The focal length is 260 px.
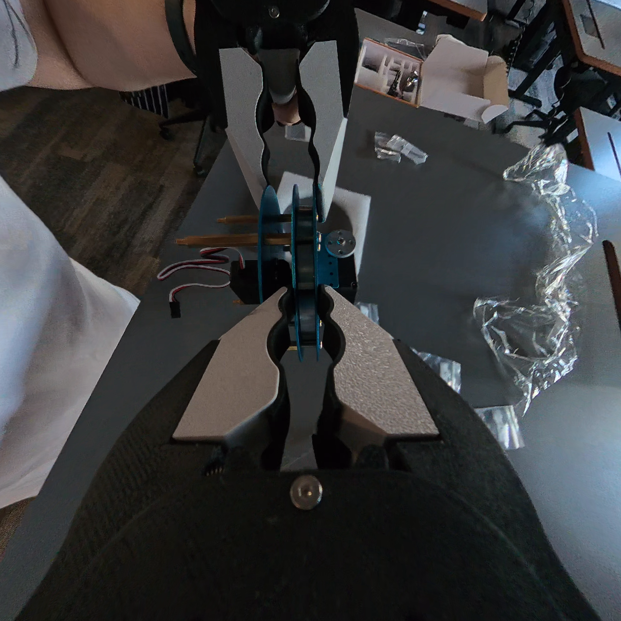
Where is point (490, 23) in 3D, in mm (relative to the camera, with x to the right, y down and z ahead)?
(2168, -3461, 3138)

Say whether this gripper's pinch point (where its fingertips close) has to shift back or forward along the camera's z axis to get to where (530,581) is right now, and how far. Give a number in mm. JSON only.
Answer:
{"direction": "back", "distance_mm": 113}

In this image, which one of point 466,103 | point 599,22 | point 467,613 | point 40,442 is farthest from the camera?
point 599,22

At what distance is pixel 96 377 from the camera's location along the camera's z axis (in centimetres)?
30.9

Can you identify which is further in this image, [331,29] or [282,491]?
[331,29]

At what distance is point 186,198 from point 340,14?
1796 millimetres

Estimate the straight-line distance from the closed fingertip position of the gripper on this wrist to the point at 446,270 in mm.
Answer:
256

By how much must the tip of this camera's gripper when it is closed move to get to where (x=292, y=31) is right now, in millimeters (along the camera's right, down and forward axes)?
(-9, -152, 1)

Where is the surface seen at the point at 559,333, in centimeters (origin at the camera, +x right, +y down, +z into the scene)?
(30.1, 2.8, 31.6)

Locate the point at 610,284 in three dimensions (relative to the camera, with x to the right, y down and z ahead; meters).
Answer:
(0.434, -0.038, 0.377)

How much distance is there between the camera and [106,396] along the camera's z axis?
0.743ft

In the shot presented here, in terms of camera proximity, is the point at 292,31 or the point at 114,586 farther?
the point at 292,31

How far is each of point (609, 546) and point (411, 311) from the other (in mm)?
294

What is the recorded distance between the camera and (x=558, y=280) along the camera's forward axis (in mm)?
344

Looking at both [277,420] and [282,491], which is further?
[277,420]

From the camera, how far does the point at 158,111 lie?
4.656 ft

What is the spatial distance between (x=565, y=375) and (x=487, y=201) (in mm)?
257

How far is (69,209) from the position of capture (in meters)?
1.489

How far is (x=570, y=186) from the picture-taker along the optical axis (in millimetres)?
436

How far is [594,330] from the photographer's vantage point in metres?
0.343

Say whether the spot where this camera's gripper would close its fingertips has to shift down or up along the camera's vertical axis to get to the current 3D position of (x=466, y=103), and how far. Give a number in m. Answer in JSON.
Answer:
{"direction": "up", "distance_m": 0.808}

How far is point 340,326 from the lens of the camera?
0.101 metres

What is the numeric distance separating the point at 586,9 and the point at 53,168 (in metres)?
3.660

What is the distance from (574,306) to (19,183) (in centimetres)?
241.7

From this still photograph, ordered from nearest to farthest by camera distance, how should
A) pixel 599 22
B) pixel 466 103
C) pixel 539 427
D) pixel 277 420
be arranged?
pixel 277 420 → pixel 539 427 → pixel 466 103 → pixel 599 22

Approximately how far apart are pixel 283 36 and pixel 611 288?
52.1cm

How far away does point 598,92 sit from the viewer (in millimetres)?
1756
